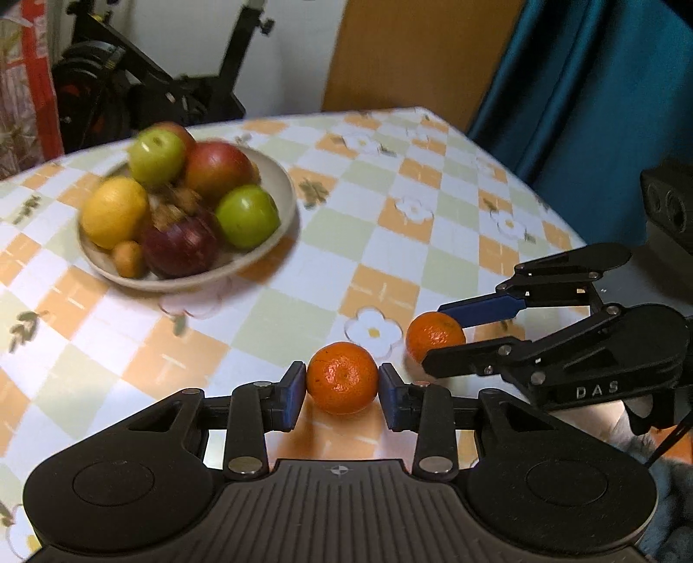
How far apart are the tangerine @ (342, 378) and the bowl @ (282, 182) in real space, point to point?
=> 7.9 inches
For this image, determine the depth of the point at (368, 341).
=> 8.8 inches
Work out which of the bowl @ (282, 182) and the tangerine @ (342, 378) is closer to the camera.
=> the tangerine
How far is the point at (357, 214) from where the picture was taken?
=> 11.9 inches
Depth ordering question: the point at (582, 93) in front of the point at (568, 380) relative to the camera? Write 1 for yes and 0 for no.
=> 0
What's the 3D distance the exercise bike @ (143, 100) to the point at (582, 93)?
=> 45.5 inches
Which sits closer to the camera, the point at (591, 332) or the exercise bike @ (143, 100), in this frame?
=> the point at (591, 332)
